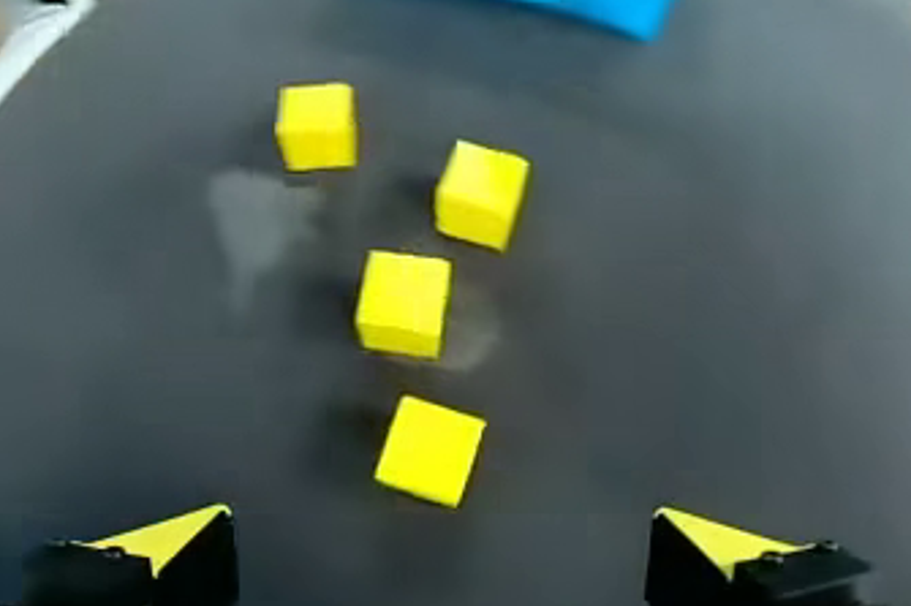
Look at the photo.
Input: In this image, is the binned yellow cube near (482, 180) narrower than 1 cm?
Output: no
